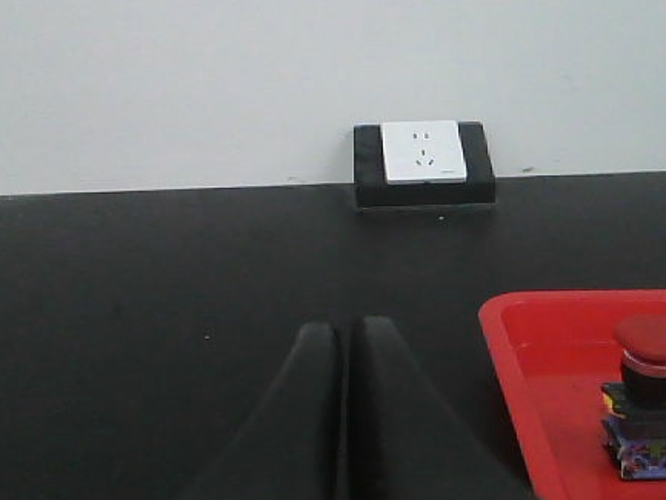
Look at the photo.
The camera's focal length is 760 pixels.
Operator: Tell me how far it is between the surface at (320, 408) and the surface at (640, 134).
Robot: 33.6in.
Operator: Guess how far the surface at (372, 305) is from the lens.
Robot: 23.2in.
Operator: So how far away from us is the surface at (640, 134) in this picture?
Robot: 33.7in.
Operator: Tell me the distance from the viewpoint to the surface at (471, 102).
Robot: 33.1in.
Operator: Has the surface at (648, 325) got more than 26in of space between it and the camera? True or false?
Robot: False.
Operator: Estimate depth: the surface at (320, 408).
Robot: 3.6in.
Operator: distance from the surface at (377, 351) to the surface at (471, 102)?
Robot: 30.3in.
Operator: Estimate depth: the surface at (280, 376).
Robot: 3.9in.
